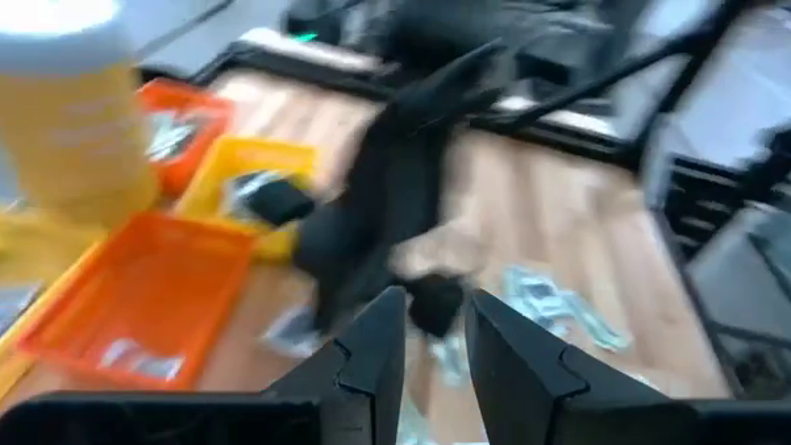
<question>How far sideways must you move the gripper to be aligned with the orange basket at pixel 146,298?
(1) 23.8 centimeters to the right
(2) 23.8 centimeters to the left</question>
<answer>2</answer>
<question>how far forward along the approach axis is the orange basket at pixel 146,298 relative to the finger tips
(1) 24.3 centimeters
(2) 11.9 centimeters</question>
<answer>1</answer>
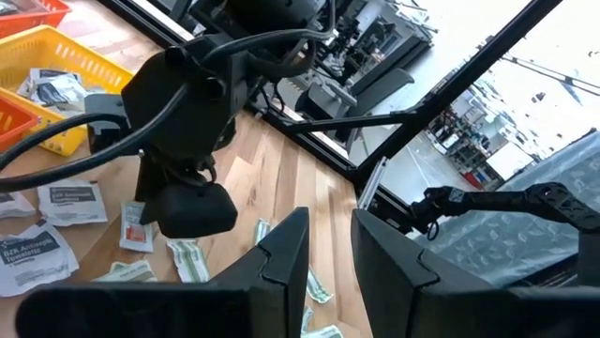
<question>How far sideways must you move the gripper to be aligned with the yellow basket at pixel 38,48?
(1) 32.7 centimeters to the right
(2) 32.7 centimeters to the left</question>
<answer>2</answer>
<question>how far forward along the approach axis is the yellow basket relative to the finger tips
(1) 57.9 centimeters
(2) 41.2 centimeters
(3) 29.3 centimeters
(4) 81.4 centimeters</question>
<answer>3</answer>
